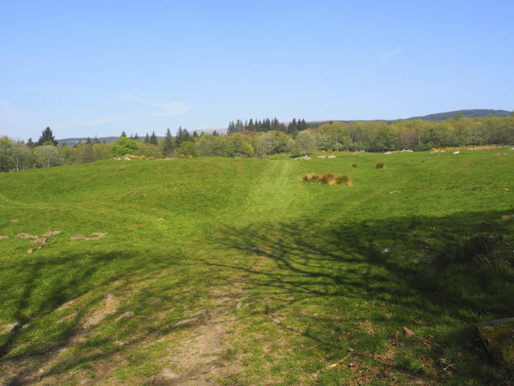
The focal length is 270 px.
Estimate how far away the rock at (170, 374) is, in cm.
544.5
